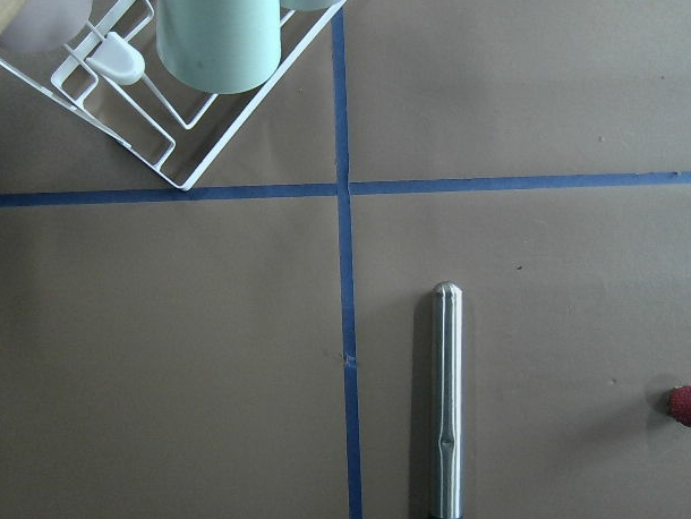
Prompt: How far into the scene is the spot at pixel (607, 88), counting from the camera, in inches?
Response: 16.4 inches.

Prompt: depth of the spot at pixel (527, 342)
(in inches)
Response: 16.1 inches.

Prompt: The spot at pixel (619, 307) is how far from the camera, in inches?
Response: 16.2 inches.

Prompt: For this image, determine the depth of the spot at pixel (363, 495). (in inches)
Response: 15.9 inches.

Prompt: What is the depth value of the spot at pixel (245, 197), in inches?
Response: 16.1 inches.

Prompt: How far does the spot at pixel (509, 346) lie from the point of view of this shot, in inches?
Response: 16.1 inches.

Prompt: How far are the spot at pixel (363, 495) and the spot at pixel (245, 197) from each other, in inches?
Response: 9.7 inches.

Prompt: What is the depth value of the spot at pixel (76, 231), in inches?
Response: 16.0 inches.

